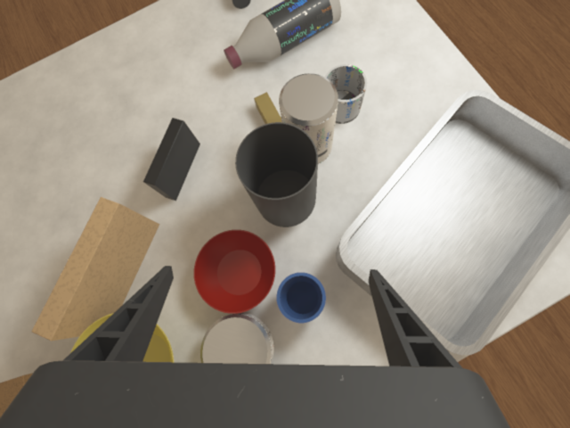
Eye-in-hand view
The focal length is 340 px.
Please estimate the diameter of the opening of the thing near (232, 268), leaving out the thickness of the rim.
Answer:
9.9 cm
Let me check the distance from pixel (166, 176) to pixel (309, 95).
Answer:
20.9 cm
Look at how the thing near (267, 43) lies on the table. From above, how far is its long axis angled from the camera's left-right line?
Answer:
32°
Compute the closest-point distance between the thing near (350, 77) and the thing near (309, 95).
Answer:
1.7 cm
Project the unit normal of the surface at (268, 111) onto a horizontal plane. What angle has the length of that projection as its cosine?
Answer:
90°
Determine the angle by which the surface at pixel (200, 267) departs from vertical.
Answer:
30°
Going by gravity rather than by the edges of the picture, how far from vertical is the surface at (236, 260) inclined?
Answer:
90°
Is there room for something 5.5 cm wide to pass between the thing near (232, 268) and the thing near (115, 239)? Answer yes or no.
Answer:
yes
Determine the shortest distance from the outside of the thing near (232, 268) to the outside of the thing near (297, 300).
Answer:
1.0 cm
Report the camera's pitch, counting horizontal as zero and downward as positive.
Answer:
75°
